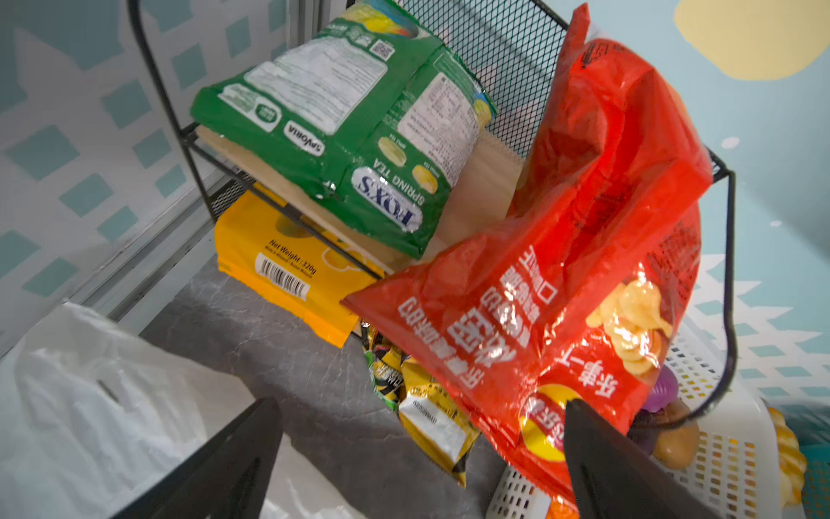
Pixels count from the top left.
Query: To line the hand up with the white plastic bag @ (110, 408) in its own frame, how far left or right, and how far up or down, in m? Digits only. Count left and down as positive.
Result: 0.191, 0.075
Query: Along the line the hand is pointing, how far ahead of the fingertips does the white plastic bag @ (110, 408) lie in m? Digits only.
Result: 0.061
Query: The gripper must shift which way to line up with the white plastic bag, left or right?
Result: left
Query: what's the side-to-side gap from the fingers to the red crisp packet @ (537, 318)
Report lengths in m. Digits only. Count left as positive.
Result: -0.056
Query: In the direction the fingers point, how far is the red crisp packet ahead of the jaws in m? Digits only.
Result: 0.045
